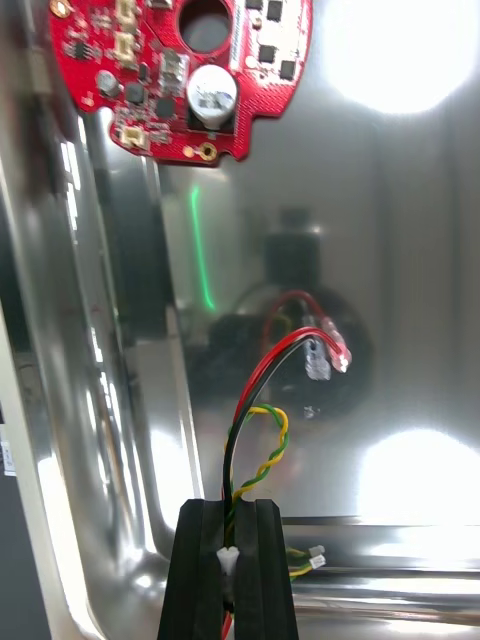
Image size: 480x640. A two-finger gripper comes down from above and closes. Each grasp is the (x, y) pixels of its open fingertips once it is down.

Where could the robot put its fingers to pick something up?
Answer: [[157, 111], [265, 96]]

